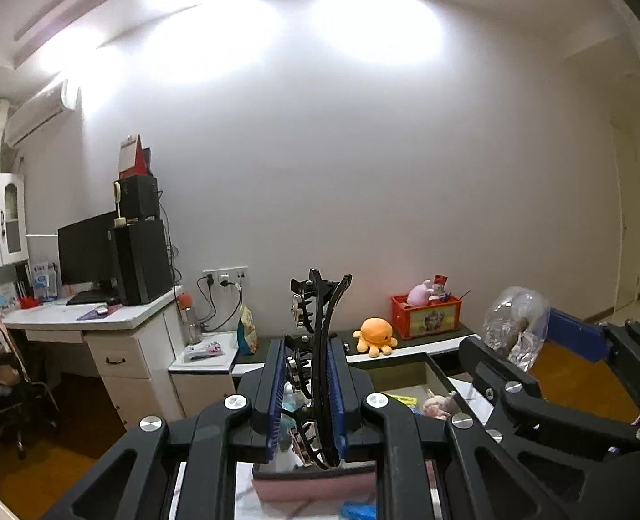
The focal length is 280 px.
is point (x=471, y=222) further away than 0.93m from cam
a) Yes
b) No
a) Yes
What's the distance from my viewpoint to point (x=257, y=89)?
a) 2.5m
b) 1.2m
b) 1.2m
Estimate the distance that separates point (x=452, y=85) and point (x=321, y=84).
a) 0.8m
b) 1.5m
c) 0.4m
d) 3.0m
a) 0.8m
What depth does the camera see point (x=484, y=153) at?
a) 1.4m
b) 3.0m
c) 4.5m
d) 2.0m
a) 1.4m
what depth is point (x=452, y=85) at
a) 2.3m
b) 3.9m
c) 1.3m
c) 1.3m
